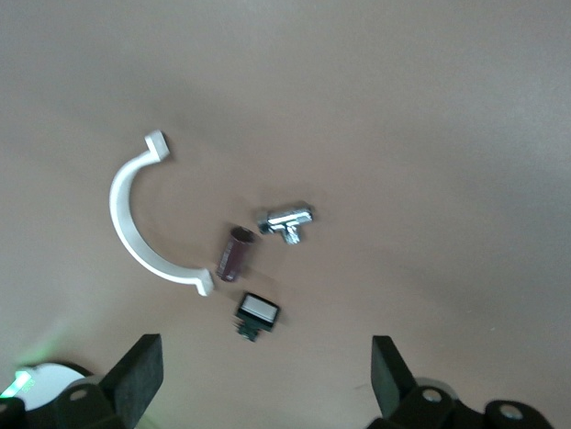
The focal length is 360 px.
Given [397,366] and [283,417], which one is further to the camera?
[283,417]

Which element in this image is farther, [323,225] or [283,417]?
[283,417]

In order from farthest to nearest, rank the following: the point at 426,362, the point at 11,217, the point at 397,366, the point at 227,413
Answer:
the point at 227,413
the point at 11,217
the point at 426,362
the point at 397,366

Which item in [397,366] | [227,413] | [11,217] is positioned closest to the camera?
[397,366]

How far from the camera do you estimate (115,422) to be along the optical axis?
0.287ft

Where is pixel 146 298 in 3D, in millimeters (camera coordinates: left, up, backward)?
(192, -116, -491)

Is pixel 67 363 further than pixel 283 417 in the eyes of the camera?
Yes

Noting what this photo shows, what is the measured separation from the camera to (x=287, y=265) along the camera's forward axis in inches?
16.67

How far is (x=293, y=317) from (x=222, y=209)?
0.538 ft

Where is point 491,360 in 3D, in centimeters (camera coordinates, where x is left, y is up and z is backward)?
(-24.6, -17.5, -41.6)

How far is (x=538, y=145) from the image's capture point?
0.320m

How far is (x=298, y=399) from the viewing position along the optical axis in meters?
0.506

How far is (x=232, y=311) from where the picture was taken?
1.537ft

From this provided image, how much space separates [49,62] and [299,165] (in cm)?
29.4

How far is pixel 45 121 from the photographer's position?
417 mm

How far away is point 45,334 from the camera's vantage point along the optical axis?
0.566 m

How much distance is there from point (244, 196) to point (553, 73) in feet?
1.005

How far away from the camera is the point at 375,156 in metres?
0.354

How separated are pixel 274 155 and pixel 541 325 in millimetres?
348

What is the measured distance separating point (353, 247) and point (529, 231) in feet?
0.574

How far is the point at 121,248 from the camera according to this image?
0.466 m

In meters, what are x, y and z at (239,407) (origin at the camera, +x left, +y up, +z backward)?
(0.071, -0.296, -0.539)

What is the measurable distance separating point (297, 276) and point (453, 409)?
32.9 centimetres
